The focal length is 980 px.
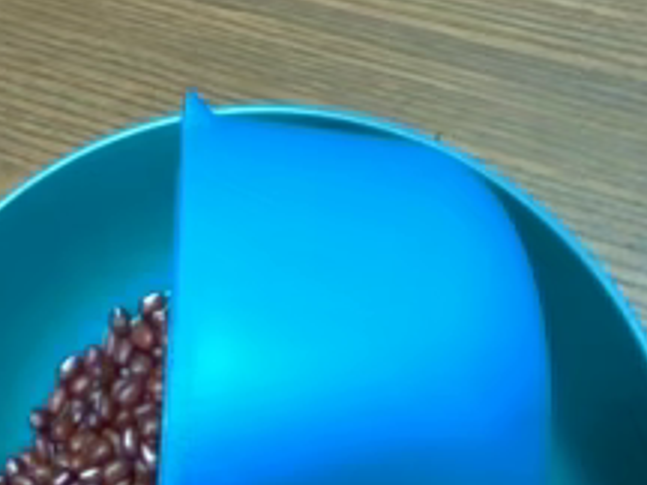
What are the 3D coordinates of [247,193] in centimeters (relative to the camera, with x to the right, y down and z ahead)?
(-0.9, -0.6, 11.6)

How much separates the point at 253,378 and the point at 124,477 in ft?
0.475

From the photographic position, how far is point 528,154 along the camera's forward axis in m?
0.322

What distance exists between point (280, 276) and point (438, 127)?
0.226 meters

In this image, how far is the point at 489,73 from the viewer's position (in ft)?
1.094

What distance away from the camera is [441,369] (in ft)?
0.358

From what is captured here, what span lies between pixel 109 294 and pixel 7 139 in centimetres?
11.2

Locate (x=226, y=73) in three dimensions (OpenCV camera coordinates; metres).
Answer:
(-0.035, -0.059, 0.339)

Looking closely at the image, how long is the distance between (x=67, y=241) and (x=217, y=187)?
0.126 metres

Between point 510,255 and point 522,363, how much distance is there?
1.4 centimetres

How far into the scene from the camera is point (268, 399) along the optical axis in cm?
10.3

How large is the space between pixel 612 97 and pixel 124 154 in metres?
0.177

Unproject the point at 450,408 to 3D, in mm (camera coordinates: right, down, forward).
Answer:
(13, 18, 108)

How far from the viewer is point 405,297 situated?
112 mm

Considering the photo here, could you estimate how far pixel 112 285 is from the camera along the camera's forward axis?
0.250 meters

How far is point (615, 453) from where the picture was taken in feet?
0.679

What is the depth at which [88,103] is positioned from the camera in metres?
0.337

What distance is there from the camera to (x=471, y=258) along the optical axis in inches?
4.65
